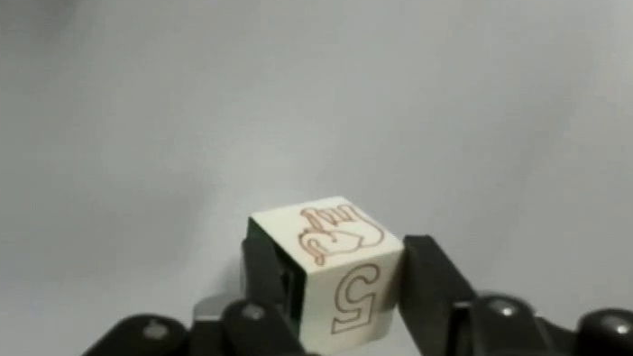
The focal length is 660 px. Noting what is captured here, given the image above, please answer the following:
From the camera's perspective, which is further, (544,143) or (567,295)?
(567,295)

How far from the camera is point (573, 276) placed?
0.29 meters

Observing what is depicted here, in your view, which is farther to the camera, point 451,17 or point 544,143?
point 544,143

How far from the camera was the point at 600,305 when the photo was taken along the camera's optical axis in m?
0.32

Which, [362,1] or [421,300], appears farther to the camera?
[362,1]

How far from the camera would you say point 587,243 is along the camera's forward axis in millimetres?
286

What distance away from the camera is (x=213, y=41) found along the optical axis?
0.16 metres

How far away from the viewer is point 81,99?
15.4 cm

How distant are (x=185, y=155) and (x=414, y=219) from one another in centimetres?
9.0

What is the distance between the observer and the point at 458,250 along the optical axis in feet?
0.82

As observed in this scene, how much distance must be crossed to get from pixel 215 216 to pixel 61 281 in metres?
0.05

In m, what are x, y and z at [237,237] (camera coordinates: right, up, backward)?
(-0.024, -0.018, -0.198)

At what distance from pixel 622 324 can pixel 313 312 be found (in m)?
0.06

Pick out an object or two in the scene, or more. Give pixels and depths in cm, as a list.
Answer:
- cube (349, 278): 15.8 cm

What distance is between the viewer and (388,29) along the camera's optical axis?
0.615 ft

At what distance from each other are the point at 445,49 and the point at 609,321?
9.8cm

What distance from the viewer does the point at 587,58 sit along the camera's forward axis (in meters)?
0.23

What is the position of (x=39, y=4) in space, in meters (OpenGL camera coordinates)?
(-0.061, 0.038, -0.139)
